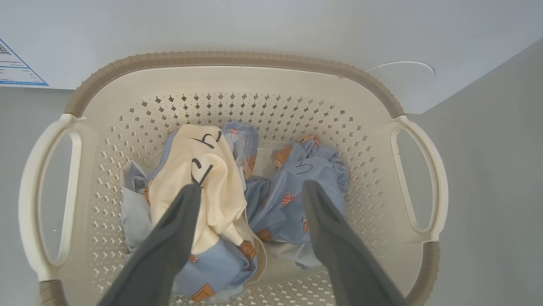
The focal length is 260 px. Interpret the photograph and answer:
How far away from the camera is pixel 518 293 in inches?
13.91

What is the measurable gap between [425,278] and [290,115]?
7.44 inches

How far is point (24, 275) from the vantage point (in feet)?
0.782

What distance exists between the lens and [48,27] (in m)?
0.193

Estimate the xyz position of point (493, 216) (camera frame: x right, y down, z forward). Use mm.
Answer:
(312, 89, 380)

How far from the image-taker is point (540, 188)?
1.364 ft

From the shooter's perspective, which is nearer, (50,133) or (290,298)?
(50,133)

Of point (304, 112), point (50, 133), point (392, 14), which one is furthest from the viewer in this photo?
point (304, 112)

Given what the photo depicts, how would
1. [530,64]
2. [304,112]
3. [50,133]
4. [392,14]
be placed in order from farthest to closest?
[530,64], [304,112], [392,14], [50,133]

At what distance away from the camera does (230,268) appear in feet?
0.684

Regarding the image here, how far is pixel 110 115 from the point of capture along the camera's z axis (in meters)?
0.207

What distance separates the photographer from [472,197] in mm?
381

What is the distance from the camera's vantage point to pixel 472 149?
407mm

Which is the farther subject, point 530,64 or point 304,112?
point 530,64

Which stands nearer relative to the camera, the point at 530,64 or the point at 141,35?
the point at 141,35

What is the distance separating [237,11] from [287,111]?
0.122 metres

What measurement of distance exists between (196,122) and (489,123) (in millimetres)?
459

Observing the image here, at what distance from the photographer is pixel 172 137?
254 mm

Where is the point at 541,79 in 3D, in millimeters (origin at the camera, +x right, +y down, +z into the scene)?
(511, -138, 495)

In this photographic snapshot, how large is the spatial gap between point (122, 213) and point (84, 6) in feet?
0.560

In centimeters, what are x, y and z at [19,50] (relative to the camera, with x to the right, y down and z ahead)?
(-22.8, -9.2, 21.6)

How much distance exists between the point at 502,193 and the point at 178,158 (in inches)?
18.07

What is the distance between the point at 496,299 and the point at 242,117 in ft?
1.300
